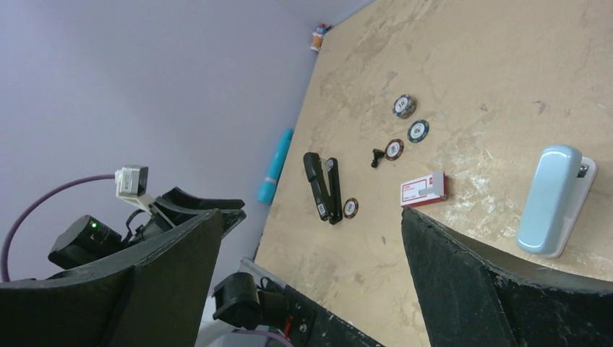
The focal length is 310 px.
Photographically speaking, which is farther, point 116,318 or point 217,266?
point 217,266

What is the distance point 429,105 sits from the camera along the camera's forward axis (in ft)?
1.66

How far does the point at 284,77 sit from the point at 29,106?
0.61 metres

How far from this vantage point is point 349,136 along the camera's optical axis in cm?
66.5

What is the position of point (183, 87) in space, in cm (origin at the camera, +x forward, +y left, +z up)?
(81.2, 33.4, 23.6)

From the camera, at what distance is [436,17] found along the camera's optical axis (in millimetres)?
559

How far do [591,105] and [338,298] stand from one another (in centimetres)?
42.8

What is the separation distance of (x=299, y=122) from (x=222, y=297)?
1.684 feet

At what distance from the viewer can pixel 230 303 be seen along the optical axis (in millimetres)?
533

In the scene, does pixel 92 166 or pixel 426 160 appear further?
pixel 92 166

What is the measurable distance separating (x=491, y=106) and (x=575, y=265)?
215mm

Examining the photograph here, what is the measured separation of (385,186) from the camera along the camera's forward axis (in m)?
0.53

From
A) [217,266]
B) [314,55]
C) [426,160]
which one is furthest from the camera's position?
[314,55]

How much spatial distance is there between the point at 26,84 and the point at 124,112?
0.600 ft

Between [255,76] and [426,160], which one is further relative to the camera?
[255,76]

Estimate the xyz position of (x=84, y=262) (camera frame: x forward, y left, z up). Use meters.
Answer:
(0.395, 0.291, -0.107)

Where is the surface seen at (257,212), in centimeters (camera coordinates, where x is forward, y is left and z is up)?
(91.0, 15.8, -10.1)

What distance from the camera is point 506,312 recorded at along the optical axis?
0.07 metres

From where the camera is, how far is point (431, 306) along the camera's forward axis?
0.392ft

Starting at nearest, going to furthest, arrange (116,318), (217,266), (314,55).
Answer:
(116,318) → (217,266) → (314,55)

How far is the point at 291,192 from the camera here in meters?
0.80

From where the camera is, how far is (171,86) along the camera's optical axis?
798 mm

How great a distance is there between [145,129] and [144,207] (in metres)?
0.40
